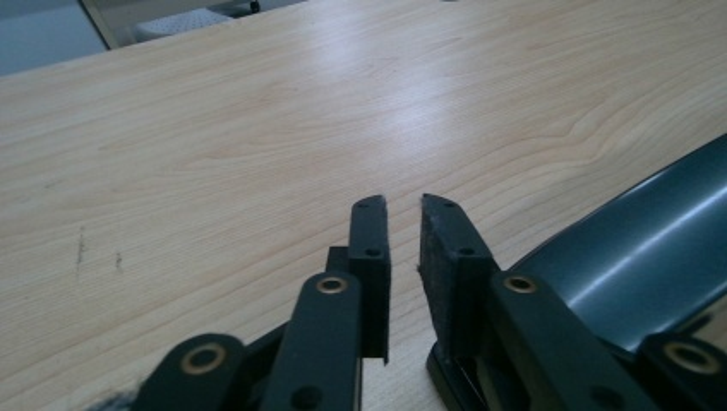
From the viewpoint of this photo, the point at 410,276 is 18.8 centimeters away.
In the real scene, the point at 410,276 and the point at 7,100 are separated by 39.3 centimeters, point to point.
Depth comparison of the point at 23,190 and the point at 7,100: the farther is the point at 7,100.
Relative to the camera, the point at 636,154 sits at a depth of 23.6 centimeters.
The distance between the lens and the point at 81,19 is 106.7 centimeters.
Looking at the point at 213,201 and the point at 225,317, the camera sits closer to the point at 225,317.
